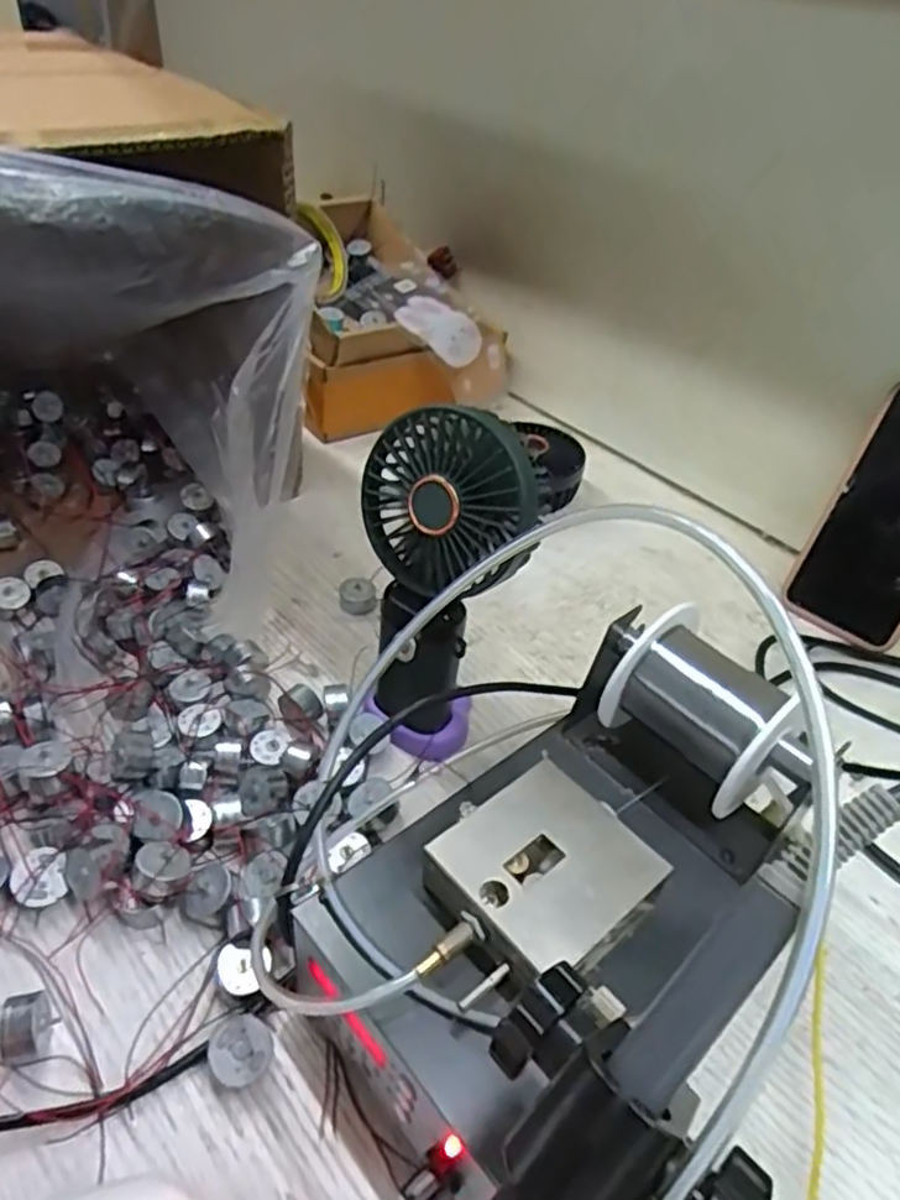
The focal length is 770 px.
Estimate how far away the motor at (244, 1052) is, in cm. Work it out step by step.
Edges: (240, 1014), (240, 1090)
True size ~ 3.0 cm
Size in pixels = 1090 - 1014 = 76 px
Distance = focal length * true size / size in pixels = 770 * 3.0 / 76 = 30.4 cm
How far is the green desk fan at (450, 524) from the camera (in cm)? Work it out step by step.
Edges: (537, 422), (393, 745)
True size ~ 18.0 cm
Size in pixels = sqrt((537 - 393)**2 + (745 - 422)**2) = 354 px
Distance = focal length * true size / size in pixels = 770 * 18.0 / 354 = 39.2 cm
